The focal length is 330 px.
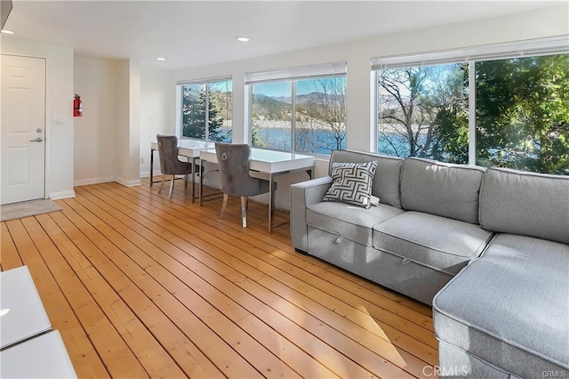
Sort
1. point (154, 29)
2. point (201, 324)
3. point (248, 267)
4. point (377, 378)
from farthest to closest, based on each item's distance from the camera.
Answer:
1. point (154, 29)
2. point (248, 267)
3. point (201, 324)
4. point (377, 378)

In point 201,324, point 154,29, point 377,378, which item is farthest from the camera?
point 154,29

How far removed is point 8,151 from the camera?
178 inches

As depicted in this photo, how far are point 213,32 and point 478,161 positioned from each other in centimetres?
307

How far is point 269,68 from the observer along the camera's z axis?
15.5 ft

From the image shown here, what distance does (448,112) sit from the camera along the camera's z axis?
3.29 meters

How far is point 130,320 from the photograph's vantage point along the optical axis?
2100 mm

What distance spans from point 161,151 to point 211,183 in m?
1.13

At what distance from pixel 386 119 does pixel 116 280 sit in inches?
123

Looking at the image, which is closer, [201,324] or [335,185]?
[201,324]

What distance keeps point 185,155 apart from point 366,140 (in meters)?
2.77

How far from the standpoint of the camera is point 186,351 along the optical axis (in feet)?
6.00

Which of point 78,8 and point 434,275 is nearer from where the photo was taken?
point 434,275

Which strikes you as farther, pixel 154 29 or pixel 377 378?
pixel 154 29

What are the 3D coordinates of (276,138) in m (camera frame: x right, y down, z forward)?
(-0.13, -0.78, 5.00)

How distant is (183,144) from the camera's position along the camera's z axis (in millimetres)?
5621

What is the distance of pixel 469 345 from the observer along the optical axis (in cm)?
146

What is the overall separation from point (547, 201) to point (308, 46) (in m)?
3.06

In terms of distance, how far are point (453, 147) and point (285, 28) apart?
6.84 ft

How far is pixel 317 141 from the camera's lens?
443 cm

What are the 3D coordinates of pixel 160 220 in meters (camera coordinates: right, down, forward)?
(-1.56, 0.39, 4.13)

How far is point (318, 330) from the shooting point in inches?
80.4

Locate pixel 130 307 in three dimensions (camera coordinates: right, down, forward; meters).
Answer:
(-1.05, 0.80, 2.24)
